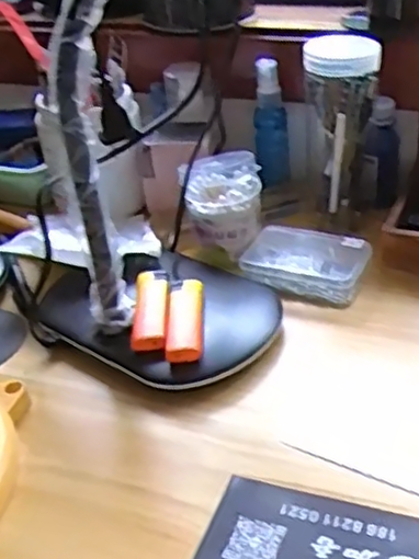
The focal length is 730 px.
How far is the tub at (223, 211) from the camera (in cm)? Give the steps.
Endpoints: (234, 151), (234, 260)
Physical size ~ 9.2 cm
Size in the image = 260 - 151 = 109 px
Distance = focal length * physical size / size in the image = 730 * 9.2 / 109 = 61.6 cm
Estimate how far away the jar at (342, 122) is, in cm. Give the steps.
Endpoints: (342, 33), (342, 231)
Physical size ~ 16.8 cm
Size in the image = 231 - 33 = 198 px
Distance = focal length * physical size / size in the image = 730 * 16.8 / 198 = 61.9 cm
